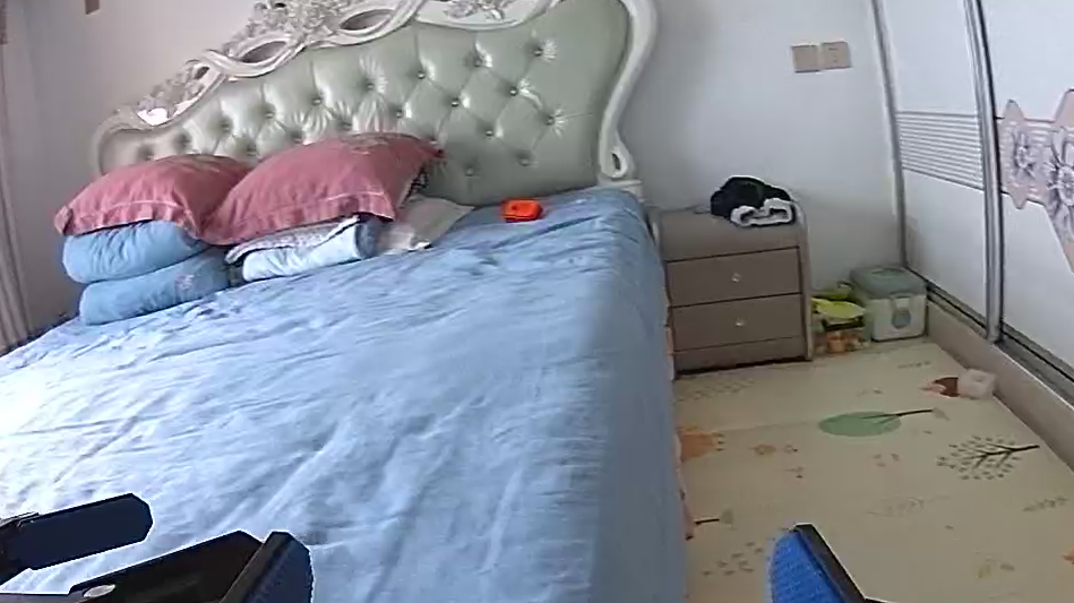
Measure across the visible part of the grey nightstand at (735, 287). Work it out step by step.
Actual size: about 40.3 cm
Edges: (729, 223), (743, 364)
Apparent size = sqrt((743 - 729)^2 + (364 - 223)^2) = 142 px
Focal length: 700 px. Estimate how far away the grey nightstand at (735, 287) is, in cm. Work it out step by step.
Distance from the camera = focal length * actual size / apparent size = 700 * 40.3 / 142 = 198.7 cm
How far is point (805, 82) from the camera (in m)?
1.987
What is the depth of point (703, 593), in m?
1.078
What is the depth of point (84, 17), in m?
2.200
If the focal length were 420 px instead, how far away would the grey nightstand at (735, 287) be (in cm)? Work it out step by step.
Distance from the camera = focal length * actual size / apparent size = 420 * 40.3 / 142 = 119.2 cm
